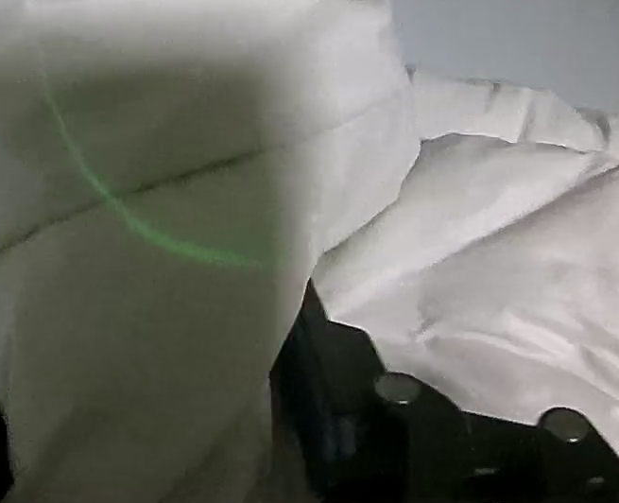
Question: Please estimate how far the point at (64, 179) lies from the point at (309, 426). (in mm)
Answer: ~53 mm

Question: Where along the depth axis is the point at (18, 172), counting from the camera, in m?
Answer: It's 0.083 m away.

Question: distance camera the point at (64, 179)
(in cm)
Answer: It's roughly 8.3 cm from the lens.

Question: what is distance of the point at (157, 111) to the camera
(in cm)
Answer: Somewhere near 8.6 cm.

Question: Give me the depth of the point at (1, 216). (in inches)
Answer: Approximately 3.3 in.

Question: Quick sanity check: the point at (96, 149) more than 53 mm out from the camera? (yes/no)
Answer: Yes.

